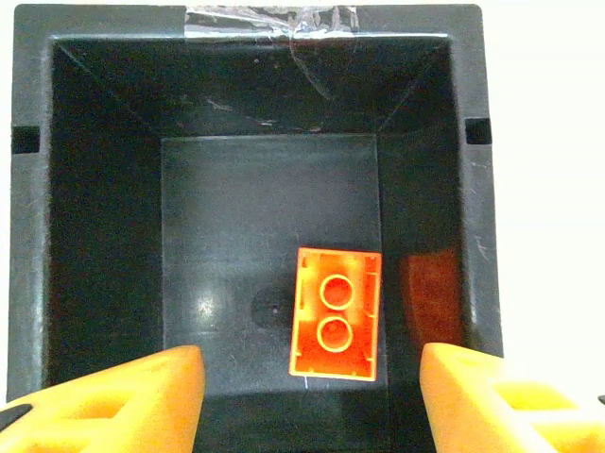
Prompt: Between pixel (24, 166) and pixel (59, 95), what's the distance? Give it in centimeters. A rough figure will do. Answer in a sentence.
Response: The segment joining pixel (24, 166) and pixel (59, 95) has a length of 2 cm.

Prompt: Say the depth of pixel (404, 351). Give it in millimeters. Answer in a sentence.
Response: Along the camera's viewing axis, pixel (404, 351) is 140 mm out.

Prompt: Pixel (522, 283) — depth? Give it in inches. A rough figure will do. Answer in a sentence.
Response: Along the camera's viewing axis, pixel (522, 283) is 7 in out.

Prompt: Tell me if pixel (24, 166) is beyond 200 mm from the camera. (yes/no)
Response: No

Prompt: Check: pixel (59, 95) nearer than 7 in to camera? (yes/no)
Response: Yes

